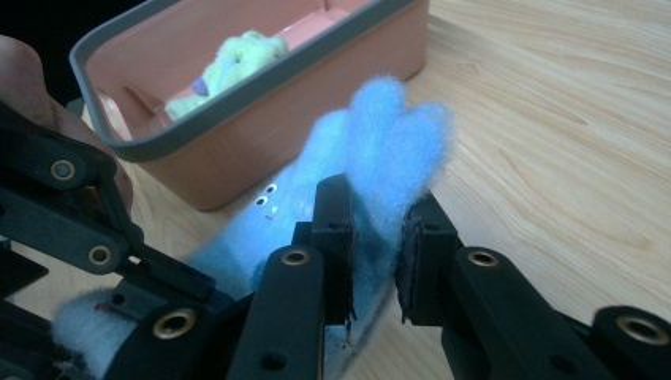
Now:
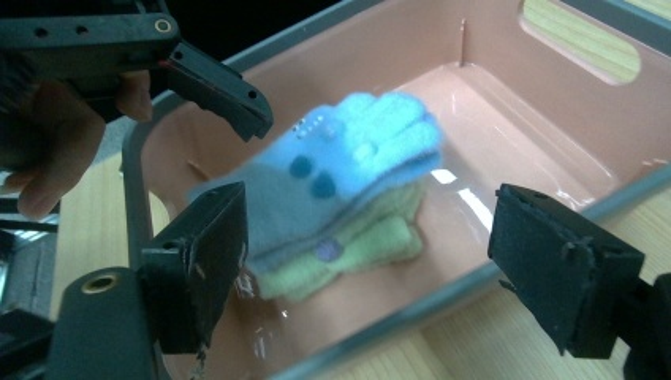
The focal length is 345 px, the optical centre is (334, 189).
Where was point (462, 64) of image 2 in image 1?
[327, 9]
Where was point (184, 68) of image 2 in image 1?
moved
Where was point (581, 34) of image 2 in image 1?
out of view
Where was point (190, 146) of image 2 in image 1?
[125, 73]
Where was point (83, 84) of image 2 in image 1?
out of view
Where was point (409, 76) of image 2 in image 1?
[290, 21]
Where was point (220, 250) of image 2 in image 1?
on the gripper
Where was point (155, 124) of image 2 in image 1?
[95, 50]
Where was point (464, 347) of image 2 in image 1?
hidden
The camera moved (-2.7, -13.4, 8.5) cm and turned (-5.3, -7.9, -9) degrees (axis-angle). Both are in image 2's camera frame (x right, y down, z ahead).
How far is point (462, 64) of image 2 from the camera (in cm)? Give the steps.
Match in image 1: (327, 9)
Lens distortion: small
Corrected for the turn = (327, 9) rotated by (5.3, 7.9, 9) degrees = (408, -31)
Disparity in y = -31 - 64 = -95 px
Pixels from centre = -31 - 189 = -220 px
Depth = (focal length * move down - pixels from centre * move ahead) / disparity = (345 * (-13.4) - (-220) * 8.5) / (-95) = (-4623 - (-1870)) / (-95) = -2753 / (-95) = 29.0 cm
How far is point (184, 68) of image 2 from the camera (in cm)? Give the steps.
Match in image 1: it moved, so can't triangulate
Depth by eye ~ 11.5 cm
